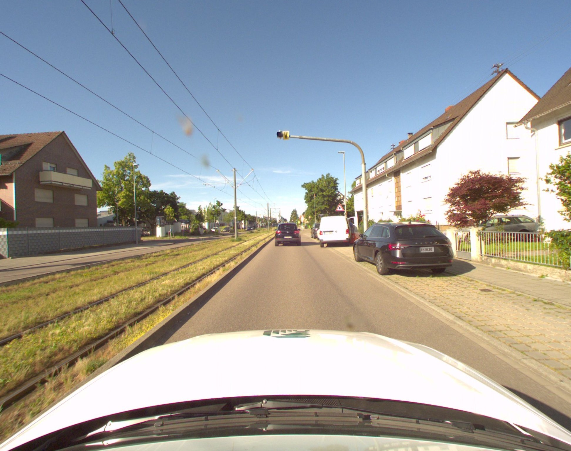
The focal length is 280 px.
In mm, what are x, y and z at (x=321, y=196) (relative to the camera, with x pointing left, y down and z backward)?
(-7762, -6315, -61712)

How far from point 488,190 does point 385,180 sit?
2325cm

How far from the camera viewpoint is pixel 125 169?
4684 cm

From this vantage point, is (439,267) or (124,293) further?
(439,267)

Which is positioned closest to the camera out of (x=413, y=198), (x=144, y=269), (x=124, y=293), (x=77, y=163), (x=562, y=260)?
(x=124, y=293)

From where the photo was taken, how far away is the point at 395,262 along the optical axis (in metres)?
7.31

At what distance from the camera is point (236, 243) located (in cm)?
2378

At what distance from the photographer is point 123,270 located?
10.5m

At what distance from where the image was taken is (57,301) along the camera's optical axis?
20.1ft

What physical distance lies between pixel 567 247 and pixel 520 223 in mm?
11476

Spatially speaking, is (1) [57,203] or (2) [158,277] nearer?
(2) [158,277]

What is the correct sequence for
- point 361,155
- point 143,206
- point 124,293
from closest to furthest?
point 124,293
point 361,155
point 143,206

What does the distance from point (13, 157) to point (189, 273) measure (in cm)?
2878

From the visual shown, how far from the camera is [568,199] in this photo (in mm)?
6486

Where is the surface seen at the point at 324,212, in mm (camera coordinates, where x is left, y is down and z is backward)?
(-9442, -3133, -68212)

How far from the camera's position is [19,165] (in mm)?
24695

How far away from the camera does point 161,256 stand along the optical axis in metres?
15.2

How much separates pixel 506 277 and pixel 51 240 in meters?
26.0

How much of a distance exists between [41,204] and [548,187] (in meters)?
35.8

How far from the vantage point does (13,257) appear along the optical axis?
17336 millimetres

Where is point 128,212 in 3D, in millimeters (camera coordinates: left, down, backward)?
(26289, -2207, -47277)

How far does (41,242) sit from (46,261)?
600 cm

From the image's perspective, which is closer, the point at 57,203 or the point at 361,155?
the point at 361,155
